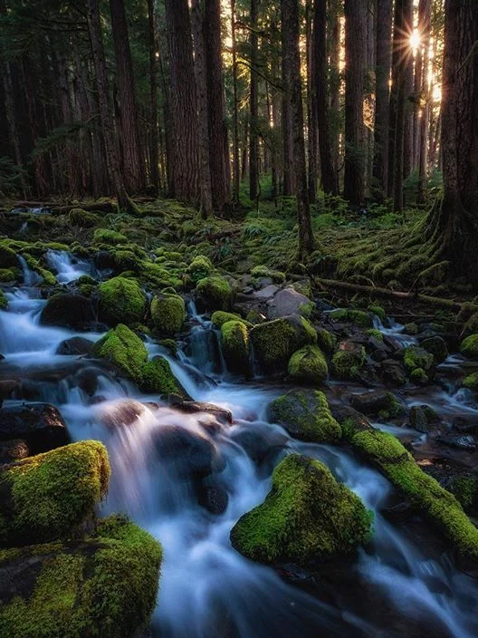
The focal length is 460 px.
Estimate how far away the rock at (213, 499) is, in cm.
418.8
